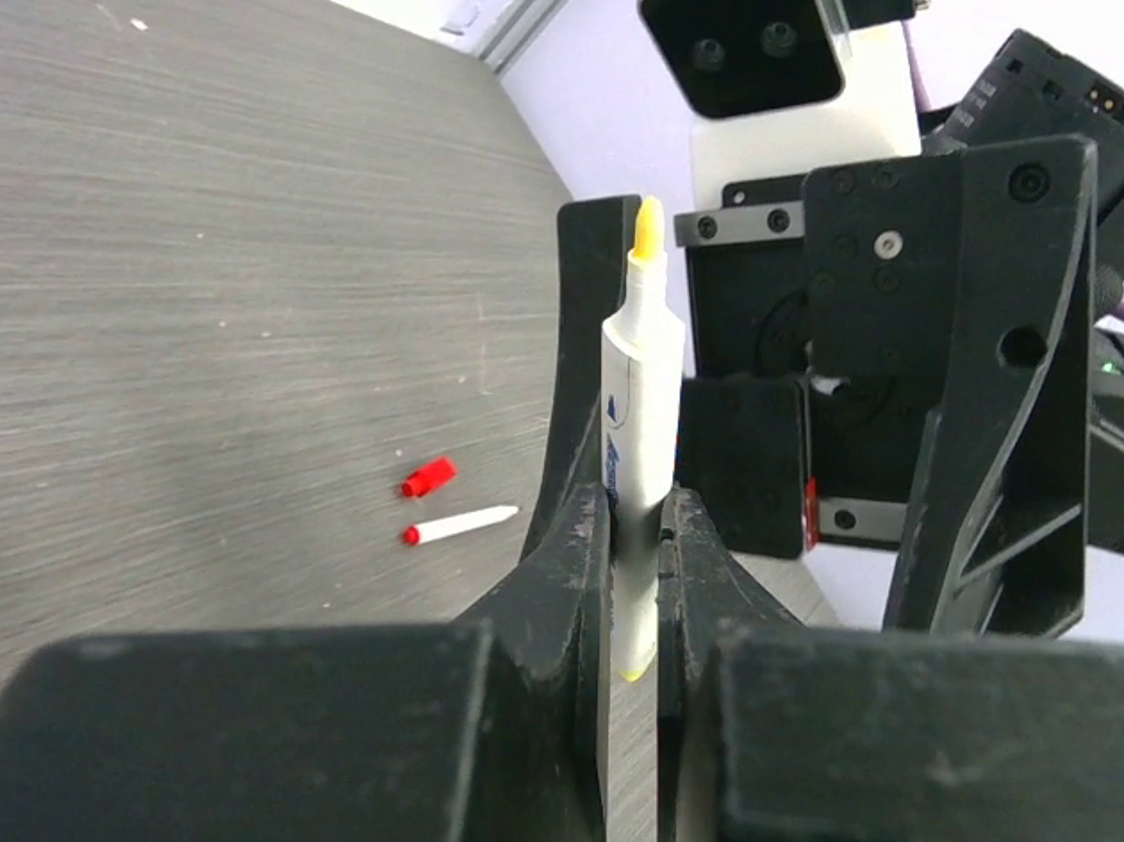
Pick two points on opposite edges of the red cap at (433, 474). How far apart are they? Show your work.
True size ≈ 3.2 cm
Edge pixels: (402, 494), (451, 464)
Size in pixels = √((451 - 402)² + (494 - 464)²) = 57 px
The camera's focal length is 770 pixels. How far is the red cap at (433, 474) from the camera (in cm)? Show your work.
Depth = focal length × true size / size in pixels = 770 × 3.2 / 57 = 43.2 cm
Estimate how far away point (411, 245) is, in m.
0.532
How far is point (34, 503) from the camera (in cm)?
27.7
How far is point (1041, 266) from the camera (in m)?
0.141
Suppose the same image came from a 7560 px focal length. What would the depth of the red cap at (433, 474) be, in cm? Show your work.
Depth = focal length × true size / size in pixels = 7560 × 3.2 / 57 = 424.4 cm
